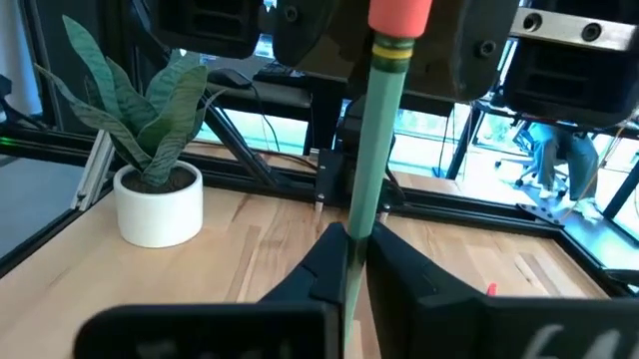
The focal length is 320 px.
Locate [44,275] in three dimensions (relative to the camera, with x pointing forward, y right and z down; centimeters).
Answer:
(32.2, -28.5, 9.6)

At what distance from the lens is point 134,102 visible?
0.340 metres

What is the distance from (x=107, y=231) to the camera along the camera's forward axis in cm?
39.2

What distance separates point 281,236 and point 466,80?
0.364 metres

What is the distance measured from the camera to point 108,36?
0.416 meters

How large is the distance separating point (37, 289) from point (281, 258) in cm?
24.2

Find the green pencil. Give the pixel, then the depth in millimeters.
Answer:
[379,130], 76 millimeters

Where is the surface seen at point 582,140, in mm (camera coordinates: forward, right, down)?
(2709, 2164, -340)

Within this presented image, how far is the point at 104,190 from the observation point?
46.2cm

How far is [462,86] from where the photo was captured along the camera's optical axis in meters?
0.117

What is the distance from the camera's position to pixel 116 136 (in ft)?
1.082

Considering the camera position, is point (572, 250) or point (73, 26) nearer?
point (73, 26)

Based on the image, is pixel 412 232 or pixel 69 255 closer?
pixel 69 255

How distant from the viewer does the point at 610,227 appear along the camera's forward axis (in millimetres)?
2630

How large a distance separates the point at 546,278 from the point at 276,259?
38.4cm

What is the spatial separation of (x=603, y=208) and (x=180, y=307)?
12.315ft

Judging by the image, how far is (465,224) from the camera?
0.551 m

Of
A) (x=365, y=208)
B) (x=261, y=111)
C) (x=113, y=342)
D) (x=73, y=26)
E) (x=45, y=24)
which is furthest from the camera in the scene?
(x=45, y=24)
